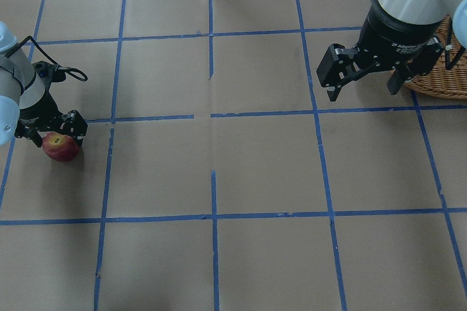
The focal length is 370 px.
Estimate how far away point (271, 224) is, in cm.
77.1
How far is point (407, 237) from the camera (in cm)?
74.8
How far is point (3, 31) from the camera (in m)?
0.561
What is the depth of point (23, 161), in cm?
86.7
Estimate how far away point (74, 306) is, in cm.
72.7
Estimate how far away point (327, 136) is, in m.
0.848
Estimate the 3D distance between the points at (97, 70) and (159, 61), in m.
0.163
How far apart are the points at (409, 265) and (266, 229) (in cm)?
28.6
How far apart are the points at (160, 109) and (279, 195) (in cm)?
34.8
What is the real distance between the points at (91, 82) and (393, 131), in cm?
74.1
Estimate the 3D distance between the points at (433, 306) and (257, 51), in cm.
66.0
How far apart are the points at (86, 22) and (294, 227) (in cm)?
76.8
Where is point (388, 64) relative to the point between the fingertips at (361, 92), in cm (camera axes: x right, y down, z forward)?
0.5, -3.0, -7.2
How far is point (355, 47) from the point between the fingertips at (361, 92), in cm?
10.7
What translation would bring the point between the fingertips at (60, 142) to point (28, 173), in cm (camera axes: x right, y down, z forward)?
-8.7, 7.2, 3.2
